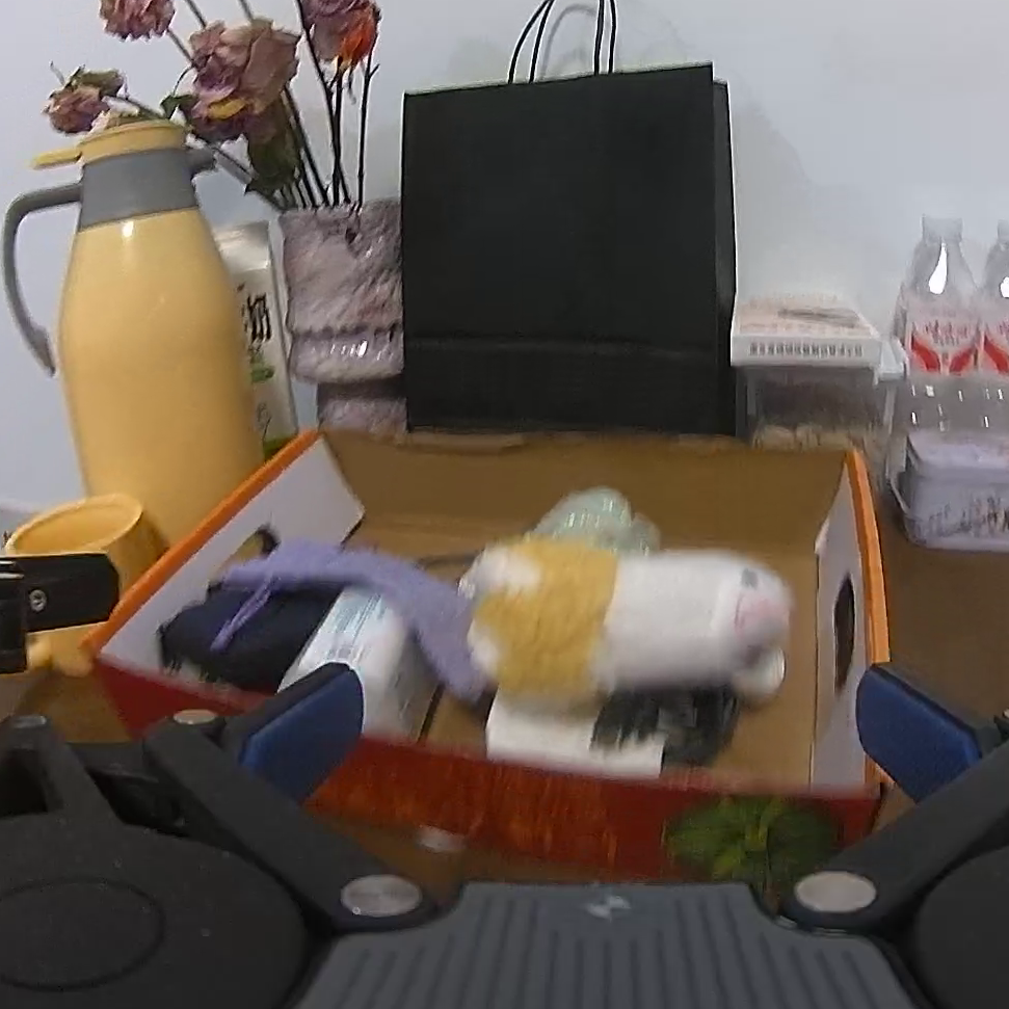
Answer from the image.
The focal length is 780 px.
How wide should I open the fingers to get around the yellow-and-white plush toy, in mm?
49mm
Depth-wise, the box located at (968, 490) or the yellow-and-white plush toy: which comes first?
the yellow-and-white plush toy
Tell me the actual length of the yellow-and-white plush toy. Give it in mm.
113mm
Distance from the yellow-and-white plush toy located at (571, 621) to the box located at (968, 490), in mm?
352mm
